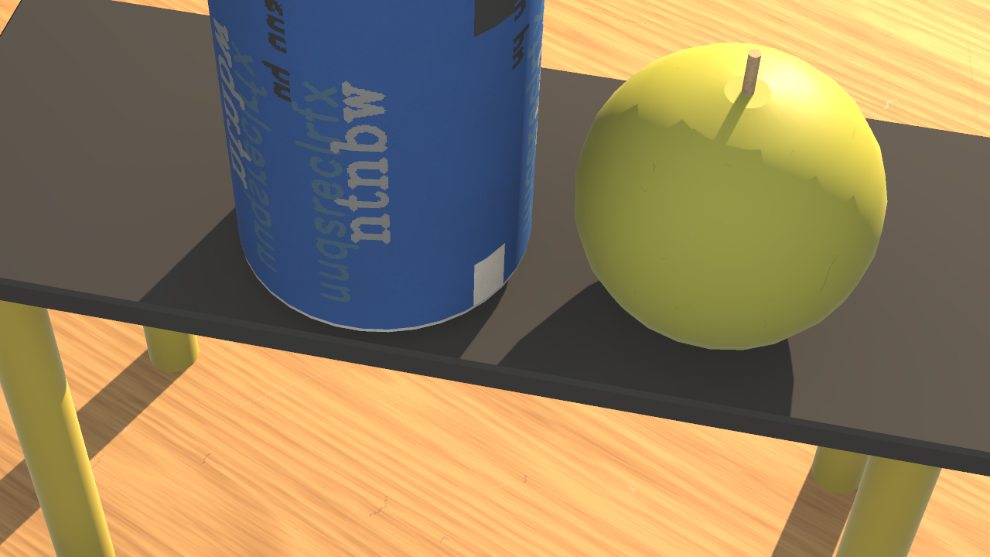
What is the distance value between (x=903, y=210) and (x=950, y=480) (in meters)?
0.144

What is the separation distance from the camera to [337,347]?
370mm

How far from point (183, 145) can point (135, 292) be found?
1.81 inches

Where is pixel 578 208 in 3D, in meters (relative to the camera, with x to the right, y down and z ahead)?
(0.017, -0.014, 0.352)

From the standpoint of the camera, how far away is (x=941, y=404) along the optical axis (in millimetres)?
361

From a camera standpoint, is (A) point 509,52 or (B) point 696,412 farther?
(B) point 696,412

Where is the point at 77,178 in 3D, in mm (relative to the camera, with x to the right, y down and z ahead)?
(-97, -23, 398)

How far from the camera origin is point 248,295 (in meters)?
0.376

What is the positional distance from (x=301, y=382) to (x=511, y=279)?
0.166 meters

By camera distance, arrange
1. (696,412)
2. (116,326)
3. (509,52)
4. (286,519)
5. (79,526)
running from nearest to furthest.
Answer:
1. (509,52)
2. (696,412)
3. (79,526)
4. (286,519)
5. (116,326)

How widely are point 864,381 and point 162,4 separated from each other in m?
0.369

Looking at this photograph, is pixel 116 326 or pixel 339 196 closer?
pixel 339 196

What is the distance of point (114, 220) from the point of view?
389mm

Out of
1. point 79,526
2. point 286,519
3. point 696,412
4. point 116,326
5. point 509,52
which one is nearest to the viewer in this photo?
point 509,52

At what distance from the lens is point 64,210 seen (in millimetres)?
391

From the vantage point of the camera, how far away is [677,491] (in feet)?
1.663

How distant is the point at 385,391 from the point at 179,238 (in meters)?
0.154

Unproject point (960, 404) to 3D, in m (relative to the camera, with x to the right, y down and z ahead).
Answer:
(0.099, 0.027, 0.361)

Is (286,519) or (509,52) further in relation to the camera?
(286,519)

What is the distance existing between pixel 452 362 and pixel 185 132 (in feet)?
0.308

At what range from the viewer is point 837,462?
1.630 feet

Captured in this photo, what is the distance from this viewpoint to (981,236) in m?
0.392

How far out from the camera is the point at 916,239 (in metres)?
0.391
